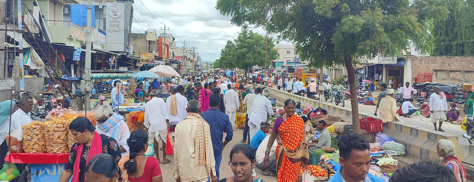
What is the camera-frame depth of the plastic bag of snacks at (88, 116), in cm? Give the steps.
Opposite edges: (76, 112), (96, 124)
Actual size parallel to the image plane ~ 41.3 cm
Size in the image = sqrt((96 - 76)**2 + (124 - 112)**2) = 23 px
Focal length ~ 310 px
Depth = focal length * actual size / size in the image = 310 * 41.3 / 23 = 556.7 cm
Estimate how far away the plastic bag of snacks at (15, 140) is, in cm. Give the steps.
Opposite edges: (15, 129), (15, 152)
Actual size parallel to the image plane ~ 35.3 cm
Size in the image = 152 - 129 = 23 px
Depth = focal length * actual size / size in the image = 310 * 35.3 / 23 = 475.8 cm
